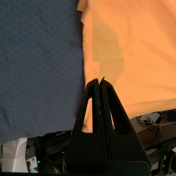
Q: How far do you reckon the point at 57,56 is from the T-shirt located at 160,49?
A: About 21.6 cm.
Q: How far do you reckon the point at 53,100 is from the point at 20,98?
A: About 4.9 cm.
Q: How far do you reckon the point at 171,25 is from the point at 3,104?
A: About 32.0 cm.
Q: How far do you reckon the point at 3,47 is from the point at 25,101?
A: About 7.5 cm.
Q: How far away from the viewer does the T-shirt located at 160,49 sit?
A: About 32.0 cm.
